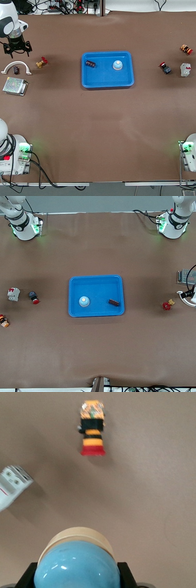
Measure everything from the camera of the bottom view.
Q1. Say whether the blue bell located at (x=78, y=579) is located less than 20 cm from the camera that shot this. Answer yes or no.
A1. yes

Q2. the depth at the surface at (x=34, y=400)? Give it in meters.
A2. 0.312 m

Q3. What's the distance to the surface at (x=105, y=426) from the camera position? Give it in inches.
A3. 12.3 in

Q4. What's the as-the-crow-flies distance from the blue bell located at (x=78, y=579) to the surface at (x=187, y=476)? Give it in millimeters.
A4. 272 mm

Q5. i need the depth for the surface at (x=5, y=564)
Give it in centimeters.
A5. 38.4 cm

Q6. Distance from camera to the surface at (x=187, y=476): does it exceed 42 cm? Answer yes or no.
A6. no

